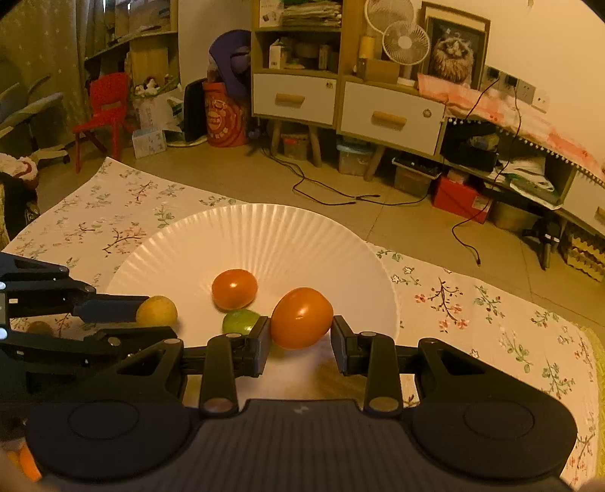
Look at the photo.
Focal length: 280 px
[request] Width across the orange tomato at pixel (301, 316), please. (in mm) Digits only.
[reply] 35
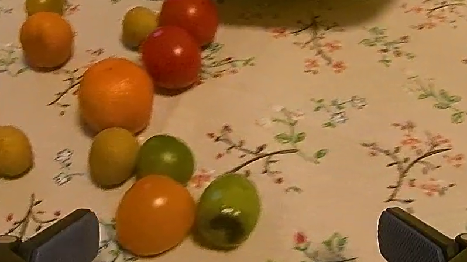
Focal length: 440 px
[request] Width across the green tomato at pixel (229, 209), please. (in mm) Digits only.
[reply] 27
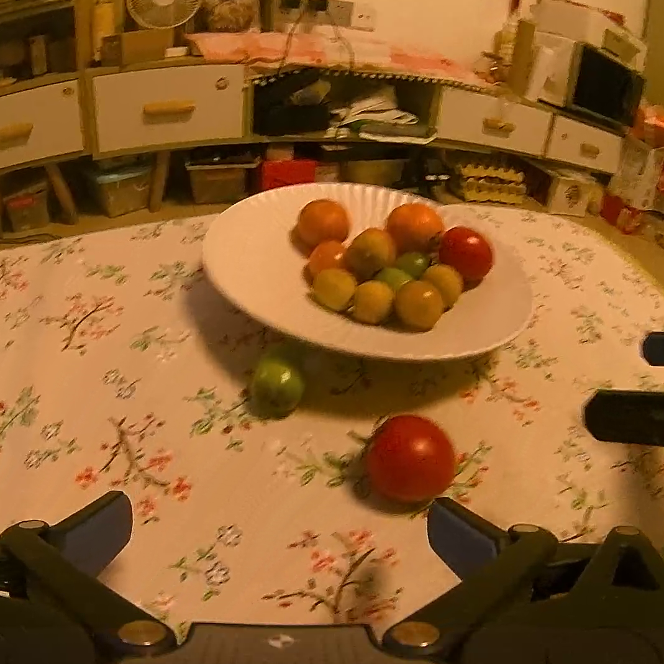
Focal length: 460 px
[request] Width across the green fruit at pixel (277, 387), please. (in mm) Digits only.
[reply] 26
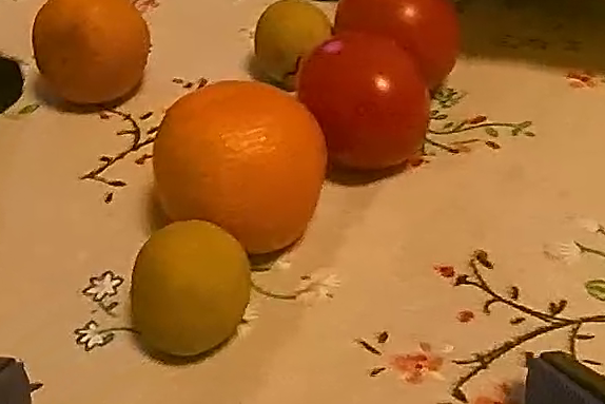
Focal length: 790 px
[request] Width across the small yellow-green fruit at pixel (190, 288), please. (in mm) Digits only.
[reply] 26
